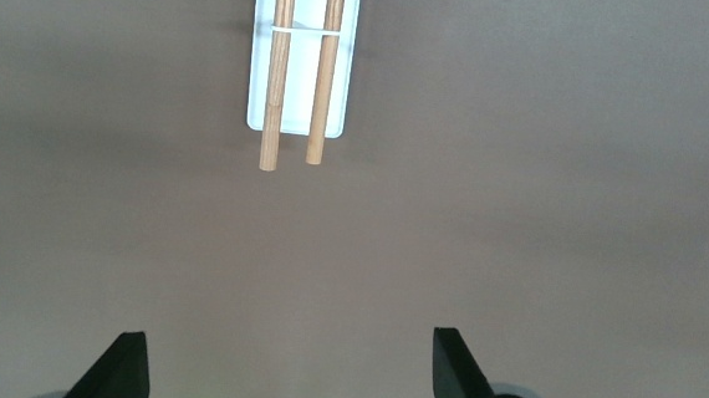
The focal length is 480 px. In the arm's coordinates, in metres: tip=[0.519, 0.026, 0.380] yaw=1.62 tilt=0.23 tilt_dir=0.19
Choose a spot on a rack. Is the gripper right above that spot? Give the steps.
Rack: at (304, 15)
Where the gripper would land: (301, 107)
Error right in the picture ≈ 0.006 m
Error up in the picture ≈ 0.095 m
Picture right, in the arm's axes = (cos(yaw), sin(yaw)) = (cos(1.62), sin(1.62)) = (-0.049, 0.999)
Picture up, in the arm's axes = (-sin(yaw), cos(yaw)) = (-0.999, -0.049)
Move = error right × picture right + error up × picture up = 0.006 × (-0.049, 0.999) + 0.095 × (-0.999, -0.049) = (-0.095, 0.001) m
Target = tip + move = (0.519, 0.026) + (-0.095, 0.001) = (0.424, 0.027) m
Distance to move = √((-0.095)² + 0.001²) = 0.095 m
Lined up (within 0.02 m)? 0.095 ≥ 0.02, so no
